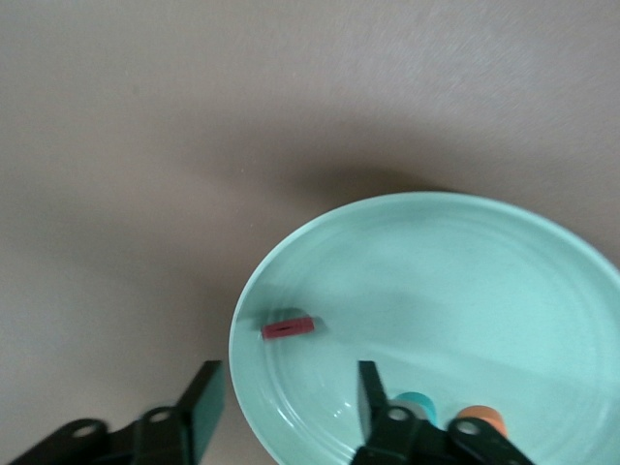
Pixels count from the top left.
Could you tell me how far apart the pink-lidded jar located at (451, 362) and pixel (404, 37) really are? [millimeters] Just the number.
can't see any pink-lidded jar
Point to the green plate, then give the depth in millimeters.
(465, 281), 178mm
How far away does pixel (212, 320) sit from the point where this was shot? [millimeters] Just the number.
225
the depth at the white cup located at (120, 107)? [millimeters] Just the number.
no white cup visible
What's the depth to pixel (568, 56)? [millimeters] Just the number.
145
